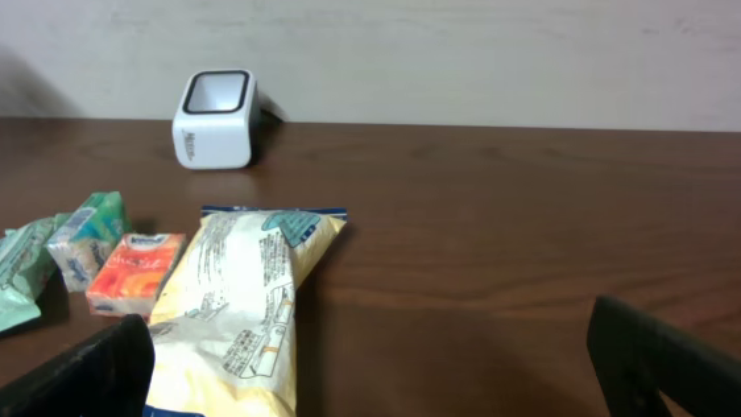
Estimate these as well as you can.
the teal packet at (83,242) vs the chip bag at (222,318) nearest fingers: the chip bag
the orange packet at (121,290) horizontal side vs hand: left
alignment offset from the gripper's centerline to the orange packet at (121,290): 17.1cm left, 12.0cm down
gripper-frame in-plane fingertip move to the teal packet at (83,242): 21.2cm left, 9.9cm down
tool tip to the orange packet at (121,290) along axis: 17.2cm
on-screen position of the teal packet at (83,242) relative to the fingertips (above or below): above
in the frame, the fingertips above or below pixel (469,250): below
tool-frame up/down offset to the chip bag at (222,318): 11.0cm down
